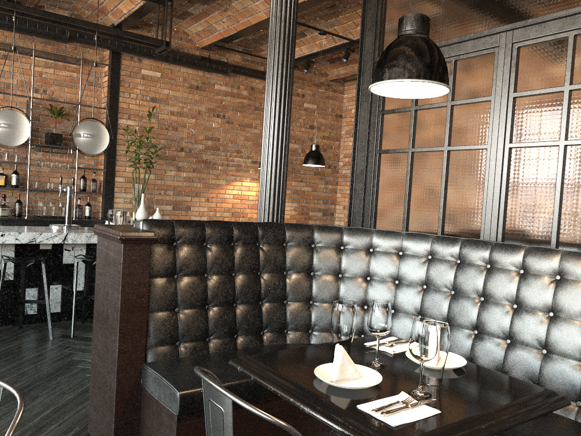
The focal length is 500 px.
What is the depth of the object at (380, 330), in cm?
189.4
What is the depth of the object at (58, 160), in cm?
653.8
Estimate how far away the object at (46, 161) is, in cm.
661.2
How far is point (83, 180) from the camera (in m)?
6.784
